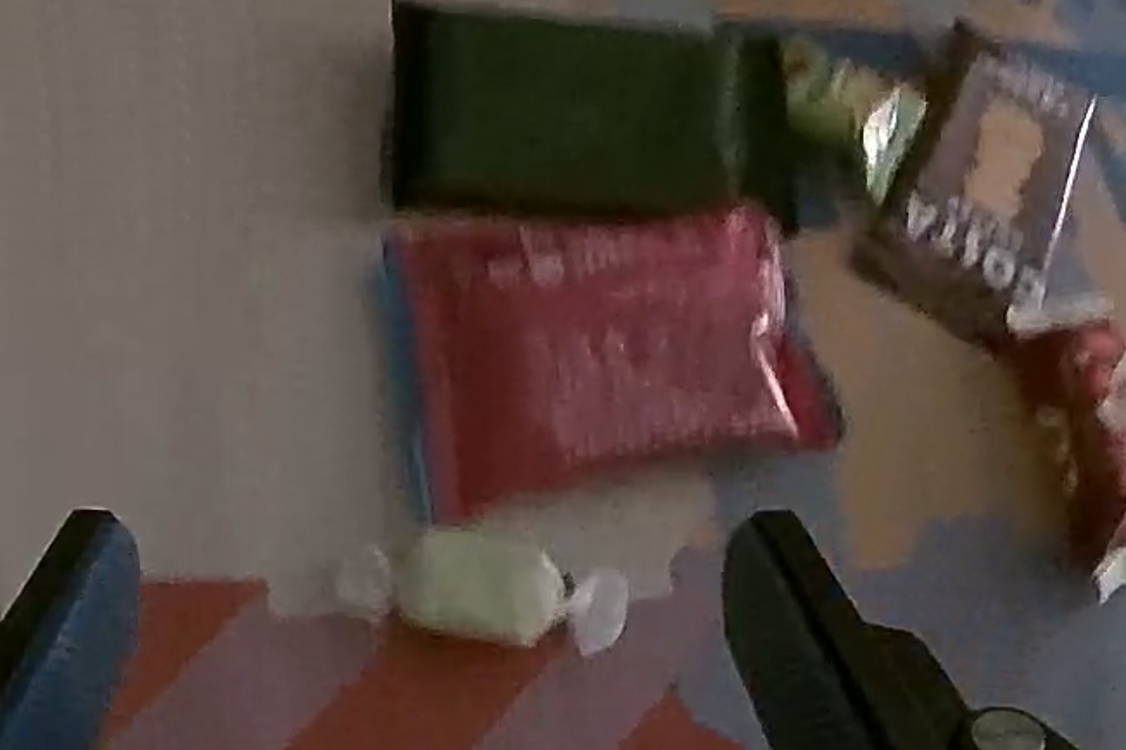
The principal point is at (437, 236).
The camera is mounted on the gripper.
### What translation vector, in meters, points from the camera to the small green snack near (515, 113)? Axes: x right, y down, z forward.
(0.017, -0.028, 0.215)

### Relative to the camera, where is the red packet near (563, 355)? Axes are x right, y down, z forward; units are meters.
(0.024, 0.018, 0.186)

